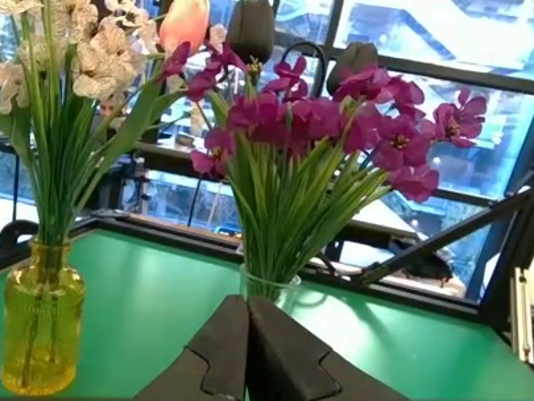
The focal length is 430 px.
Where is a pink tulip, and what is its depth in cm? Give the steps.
Location: (182, 27)
Edge pixels: (163, 23), (206, 28)
Apparent span = √((206 - 163)² + (28 - 23)²) = 43 px
Actual span ≈ 3.2 cm
Distance = focal length × actual span / apparent span = 430 × 3.2 / 43 = 32.0 cm
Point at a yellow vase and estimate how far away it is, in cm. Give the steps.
Location: (45, 284)
Edge pixels: (4, 317), (81, 321)
Apparent span = √((81 - 4)² + (321 - 317)²) = 77 px
Actual span ≈ 6.0 cm
Distance = focal length × actual span / apparent span = 430 × 6.0 / 77 = 33.5 cm
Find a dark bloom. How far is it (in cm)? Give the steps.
Location: (414, 182)
Edge pixels: (400, 169), (432, 192)
Apparent span = √((432 - 400)² + (192 - 169)²) = 39 px
Actual span ≈ 2.5 cm
Distance = focal length × actual span / apparent span = 430 × 2.5 / 39 = 27.6 cm
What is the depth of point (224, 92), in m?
0.289
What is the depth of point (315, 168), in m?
0.274
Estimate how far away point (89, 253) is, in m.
0.693
